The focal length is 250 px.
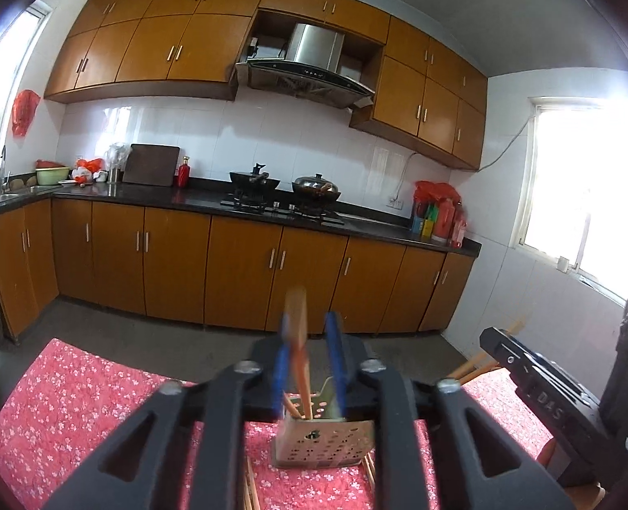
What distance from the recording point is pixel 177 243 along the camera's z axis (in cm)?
115.5

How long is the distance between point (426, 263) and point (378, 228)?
0.41m

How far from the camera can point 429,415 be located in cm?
7.3

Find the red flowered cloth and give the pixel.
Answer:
[85,400]

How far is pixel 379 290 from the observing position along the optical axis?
1.56 metres

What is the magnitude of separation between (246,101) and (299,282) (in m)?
1.30

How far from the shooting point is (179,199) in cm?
117.9

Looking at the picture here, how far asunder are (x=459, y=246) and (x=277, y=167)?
1.49m

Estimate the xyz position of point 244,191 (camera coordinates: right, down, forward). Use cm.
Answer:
(-40.4, -37.2, 139.2)

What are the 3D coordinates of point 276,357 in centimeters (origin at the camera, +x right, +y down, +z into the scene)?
(-1.5, 4.0, 9.2)

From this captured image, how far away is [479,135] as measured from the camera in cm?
161.3

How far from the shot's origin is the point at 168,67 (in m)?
0.98

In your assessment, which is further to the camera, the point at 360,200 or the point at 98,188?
the point at 360,200

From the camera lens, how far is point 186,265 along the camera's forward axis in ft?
3.95

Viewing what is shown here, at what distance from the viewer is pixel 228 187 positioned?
1633mm

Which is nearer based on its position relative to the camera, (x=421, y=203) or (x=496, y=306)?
(x=496, y=306)

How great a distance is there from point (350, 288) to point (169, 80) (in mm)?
1698

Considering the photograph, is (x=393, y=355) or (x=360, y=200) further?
(x=360, y=200)

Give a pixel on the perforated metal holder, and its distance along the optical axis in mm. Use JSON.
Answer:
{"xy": [324, 445], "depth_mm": 226}
